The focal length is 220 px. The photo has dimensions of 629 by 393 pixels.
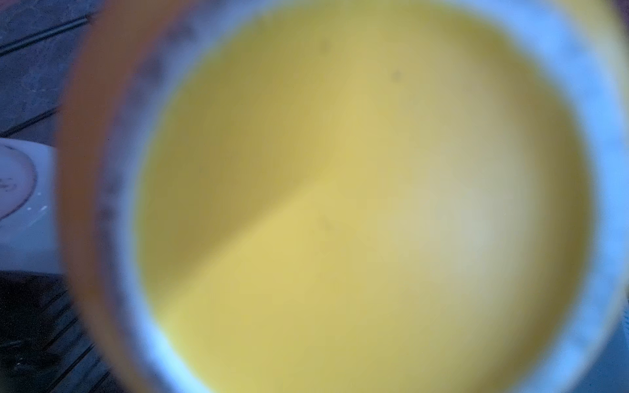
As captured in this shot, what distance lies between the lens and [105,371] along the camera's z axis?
8.11 inches

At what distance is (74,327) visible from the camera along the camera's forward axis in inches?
8.14

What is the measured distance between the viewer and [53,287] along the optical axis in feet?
0.685

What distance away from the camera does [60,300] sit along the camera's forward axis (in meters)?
0.209

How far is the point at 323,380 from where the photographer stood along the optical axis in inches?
2.36

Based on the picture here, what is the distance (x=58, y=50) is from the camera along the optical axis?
11.01 inches

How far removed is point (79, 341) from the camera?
0.205 metres

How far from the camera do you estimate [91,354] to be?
0.675ft
